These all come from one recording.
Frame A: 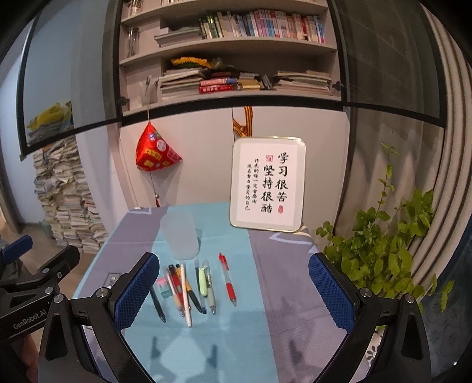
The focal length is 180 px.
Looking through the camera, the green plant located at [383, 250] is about 0.453 meters away.
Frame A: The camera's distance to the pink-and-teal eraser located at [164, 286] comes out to 0.313 meters.
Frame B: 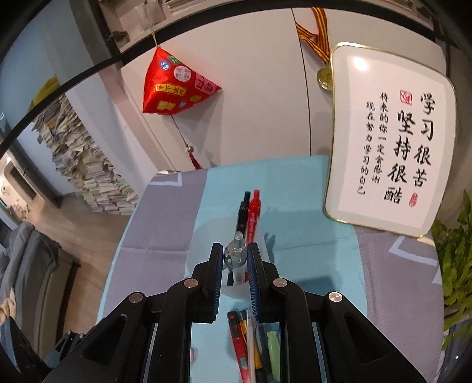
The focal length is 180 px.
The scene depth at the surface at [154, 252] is 0.286 meters.
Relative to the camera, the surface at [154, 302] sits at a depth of 0.069 meters.
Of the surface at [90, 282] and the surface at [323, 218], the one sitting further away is the surface at [90, 282].
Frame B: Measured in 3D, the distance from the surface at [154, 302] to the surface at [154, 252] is 0.243 meters.
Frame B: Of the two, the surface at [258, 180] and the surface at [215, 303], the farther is the surface at [258, 180].
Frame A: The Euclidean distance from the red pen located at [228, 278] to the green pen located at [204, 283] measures 0.050 meters.
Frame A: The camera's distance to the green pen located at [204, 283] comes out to 0.316 meters.
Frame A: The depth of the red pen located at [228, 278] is 0.339 meters.
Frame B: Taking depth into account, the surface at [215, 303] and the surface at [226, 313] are 0.160 meters apart.
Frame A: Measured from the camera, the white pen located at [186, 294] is 0.295 meters away.
